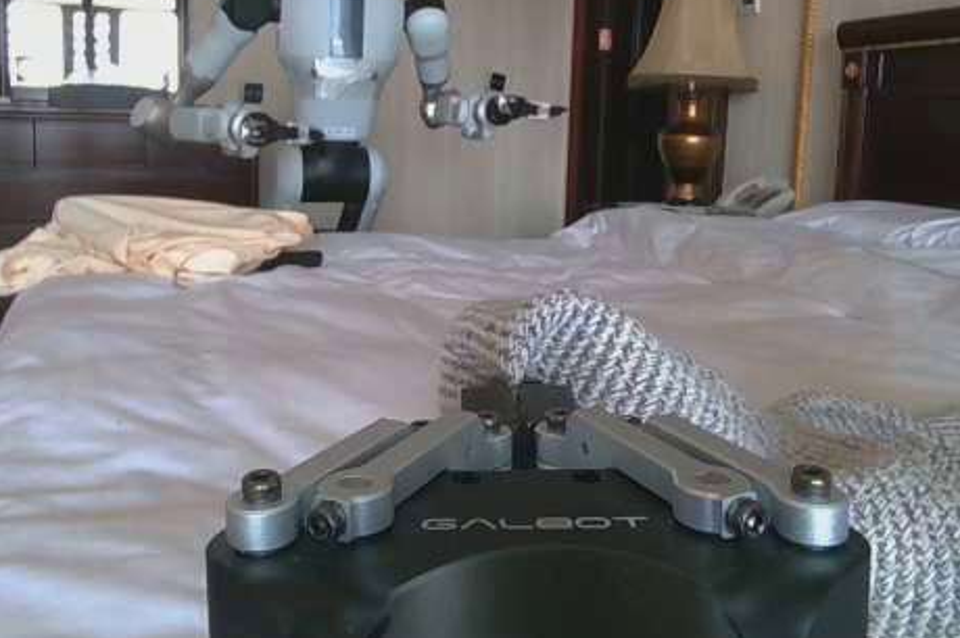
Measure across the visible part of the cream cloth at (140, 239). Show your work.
Physical span ≈ 47.0 cm
Opposite edges: (13, 247), (311, 230)
Span in pixels = √((311 - 13)² + (247 - 230)²) = 298 px
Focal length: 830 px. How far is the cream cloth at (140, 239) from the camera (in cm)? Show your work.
Depth = focal length × physical span / span in pixels = 830 × 47.0 / 298 = 130.9 cm
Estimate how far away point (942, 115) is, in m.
2.120
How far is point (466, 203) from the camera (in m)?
3.920
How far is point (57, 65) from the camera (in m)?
3.175
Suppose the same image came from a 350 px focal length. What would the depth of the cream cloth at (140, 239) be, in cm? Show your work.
Depth = focal length × physical span / span in pixels = 350 × 47.0 / 298 = 55.2 cm
